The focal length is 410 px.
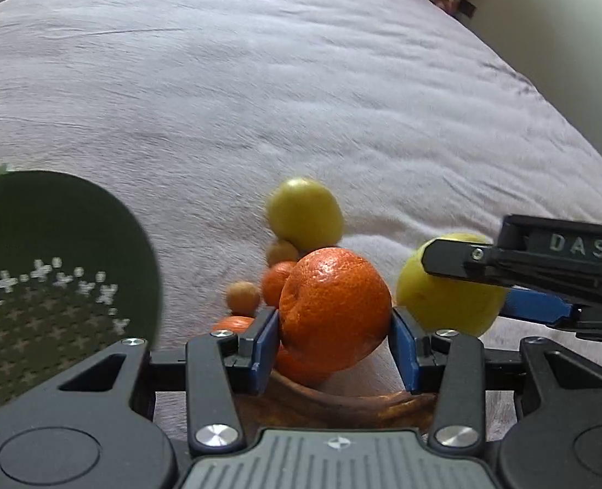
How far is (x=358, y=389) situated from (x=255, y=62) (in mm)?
479

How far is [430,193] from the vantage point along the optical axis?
448 millimetres

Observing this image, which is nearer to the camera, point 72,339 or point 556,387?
point 556,387

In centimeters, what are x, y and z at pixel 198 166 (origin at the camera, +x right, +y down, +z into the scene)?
(-10.2, -7.5, 39.1)

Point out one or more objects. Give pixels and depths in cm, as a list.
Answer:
- bedspread [226, 72]: 52.6 cm
- orange [333, 307]: 13.2 cm
- green strainer [24, 286]: 26.3 cm

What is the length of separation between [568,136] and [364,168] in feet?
2.110

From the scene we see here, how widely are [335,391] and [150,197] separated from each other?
9.01 inches

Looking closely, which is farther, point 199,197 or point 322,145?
point 322,145

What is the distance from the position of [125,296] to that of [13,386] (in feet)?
0.357

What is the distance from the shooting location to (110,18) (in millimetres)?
571

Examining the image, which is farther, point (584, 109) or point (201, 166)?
point (584, 109)

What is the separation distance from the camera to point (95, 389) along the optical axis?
8.4 cm

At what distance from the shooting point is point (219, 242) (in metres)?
0.341

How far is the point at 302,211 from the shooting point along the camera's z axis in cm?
33.0

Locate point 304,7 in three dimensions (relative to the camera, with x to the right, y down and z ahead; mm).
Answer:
(-2, -526, 803)

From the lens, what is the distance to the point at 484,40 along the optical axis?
195.3cm

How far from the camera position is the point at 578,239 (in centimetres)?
11.5

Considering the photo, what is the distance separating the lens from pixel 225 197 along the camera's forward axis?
37.2 cm
